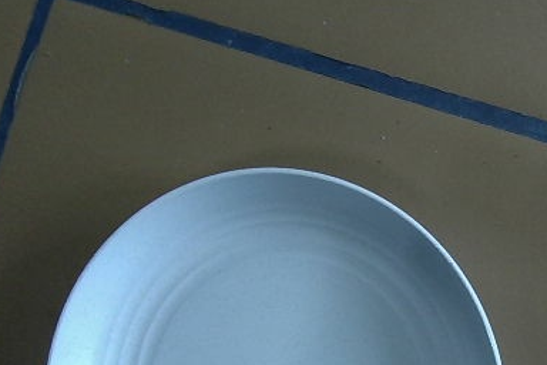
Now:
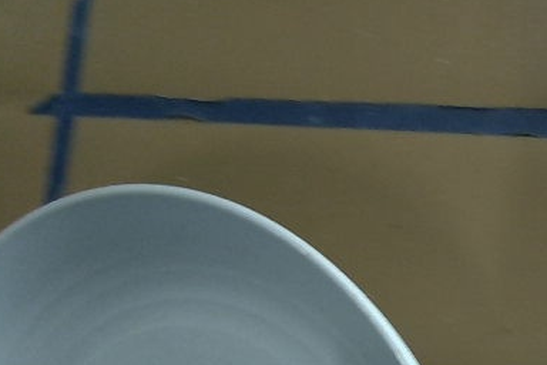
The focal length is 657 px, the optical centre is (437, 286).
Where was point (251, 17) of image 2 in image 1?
out of view
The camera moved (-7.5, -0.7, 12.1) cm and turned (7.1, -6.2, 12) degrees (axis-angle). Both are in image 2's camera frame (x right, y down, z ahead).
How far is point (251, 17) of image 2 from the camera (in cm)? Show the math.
Same point in image 1: out of view, so can't triangulate
Estimated depth ≈ 26.2 cm
